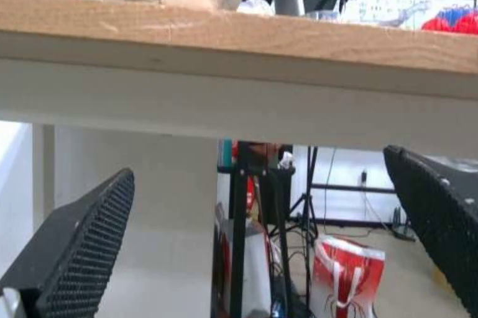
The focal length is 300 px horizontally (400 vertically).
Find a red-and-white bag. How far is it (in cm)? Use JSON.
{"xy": [347, 267], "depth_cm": 131.0}
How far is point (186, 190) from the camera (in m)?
0.85
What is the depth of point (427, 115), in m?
0.30
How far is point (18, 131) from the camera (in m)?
0.82
